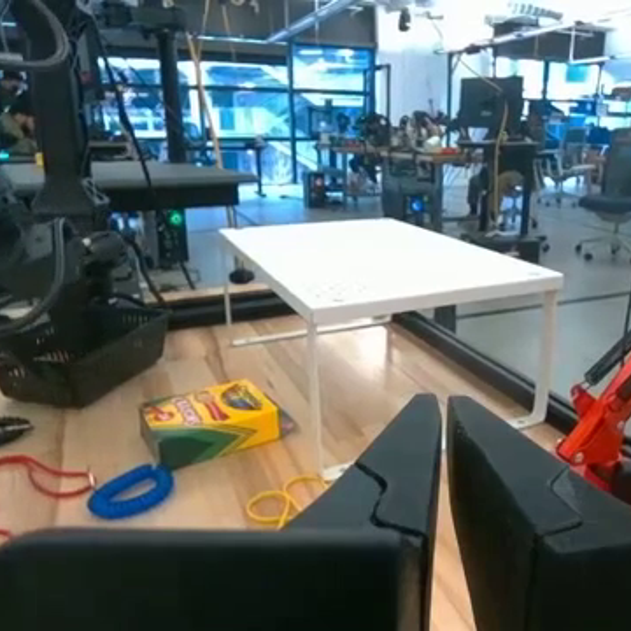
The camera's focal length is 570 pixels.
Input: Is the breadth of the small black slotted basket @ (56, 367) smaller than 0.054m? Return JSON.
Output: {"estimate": false}
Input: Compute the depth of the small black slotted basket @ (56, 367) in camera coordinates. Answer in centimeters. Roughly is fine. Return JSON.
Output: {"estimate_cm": 49}
